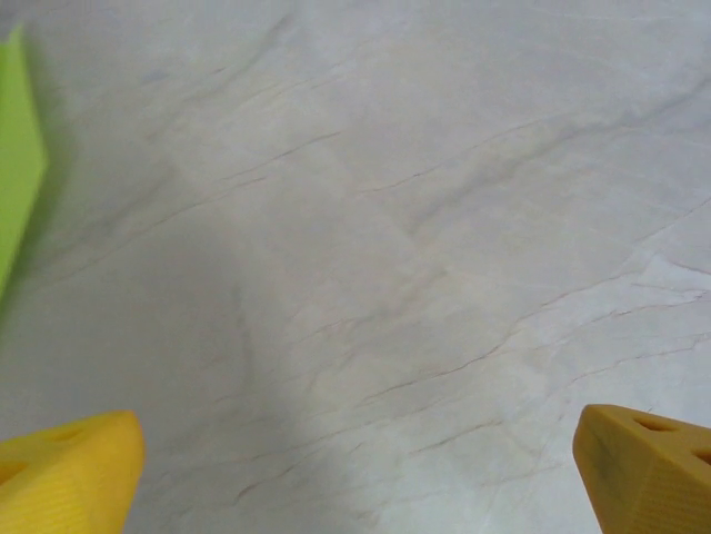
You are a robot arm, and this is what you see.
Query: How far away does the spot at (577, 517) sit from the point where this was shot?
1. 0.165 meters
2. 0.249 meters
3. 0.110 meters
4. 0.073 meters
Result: 1.
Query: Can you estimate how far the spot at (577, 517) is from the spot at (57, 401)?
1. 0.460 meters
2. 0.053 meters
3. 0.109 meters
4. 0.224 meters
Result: 4.
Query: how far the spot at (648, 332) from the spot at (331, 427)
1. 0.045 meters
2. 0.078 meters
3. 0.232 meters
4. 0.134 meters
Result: 4.
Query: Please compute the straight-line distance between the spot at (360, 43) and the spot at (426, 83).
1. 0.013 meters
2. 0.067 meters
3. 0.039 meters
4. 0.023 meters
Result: 3.
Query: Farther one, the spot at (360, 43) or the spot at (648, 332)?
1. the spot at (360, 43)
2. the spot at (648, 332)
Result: 1.
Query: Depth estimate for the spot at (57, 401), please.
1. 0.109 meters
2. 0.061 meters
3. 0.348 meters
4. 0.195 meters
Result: 4.
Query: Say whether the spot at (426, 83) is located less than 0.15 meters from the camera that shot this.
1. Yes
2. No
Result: 2.
